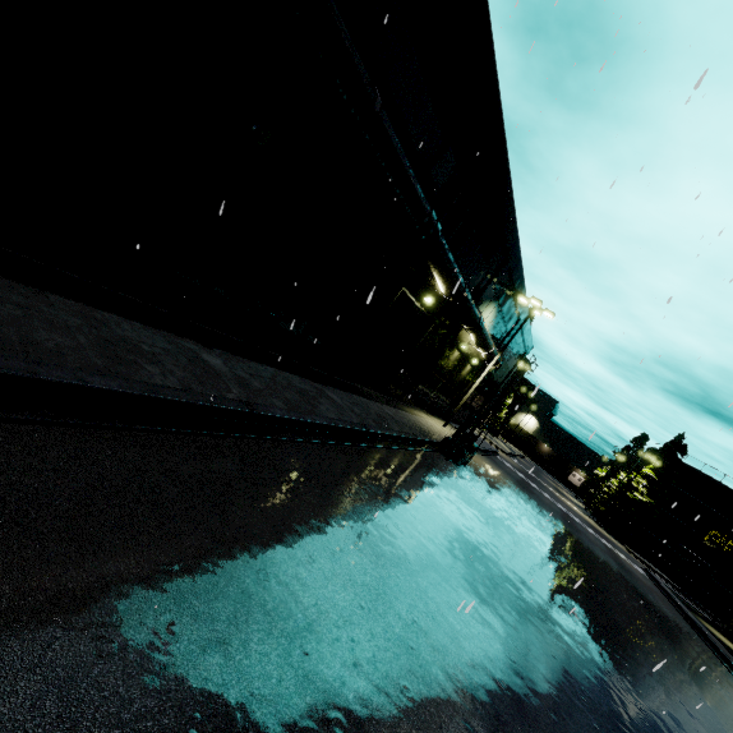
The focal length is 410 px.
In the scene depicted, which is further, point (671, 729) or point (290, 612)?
point (671, 729)

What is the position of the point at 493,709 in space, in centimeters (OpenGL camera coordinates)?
(148, -396, -480)

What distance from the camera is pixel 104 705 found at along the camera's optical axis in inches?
97.3

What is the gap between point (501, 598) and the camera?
313 inches

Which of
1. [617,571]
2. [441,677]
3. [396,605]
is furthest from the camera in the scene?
[617,571]

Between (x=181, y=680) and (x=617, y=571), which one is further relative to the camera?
(x=617, y=571)

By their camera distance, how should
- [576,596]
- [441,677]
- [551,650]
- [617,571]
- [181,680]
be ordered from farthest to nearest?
[617,571], [576,596], [551,650], [441,677], [181,680]

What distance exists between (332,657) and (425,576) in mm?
3089

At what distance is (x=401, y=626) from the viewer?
5.04m

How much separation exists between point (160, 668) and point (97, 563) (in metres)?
0.91

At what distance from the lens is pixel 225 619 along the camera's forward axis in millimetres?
3500

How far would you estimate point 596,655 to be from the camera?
8.67m

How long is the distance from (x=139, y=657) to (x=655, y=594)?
32.5 m

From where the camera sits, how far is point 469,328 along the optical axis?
69.4 feet

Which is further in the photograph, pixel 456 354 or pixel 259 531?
pixel 456 354

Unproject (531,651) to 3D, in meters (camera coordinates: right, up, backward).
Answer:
(2.73, -4.69, -6.78)

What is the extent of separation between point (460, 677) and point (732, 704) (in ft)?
49.4

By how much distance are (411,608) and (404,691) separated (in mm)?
1441

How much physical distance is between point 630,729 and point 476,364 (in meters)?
25.8

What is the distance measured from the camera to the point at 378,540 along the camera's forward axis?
665 centimetres

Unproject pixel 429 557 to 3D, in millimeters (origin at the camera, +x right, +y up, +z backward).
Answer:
(1153, -3428, -7414)

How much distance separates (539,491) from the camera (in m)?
36.3

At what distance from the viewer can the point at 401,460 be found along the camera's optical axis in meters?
12.4
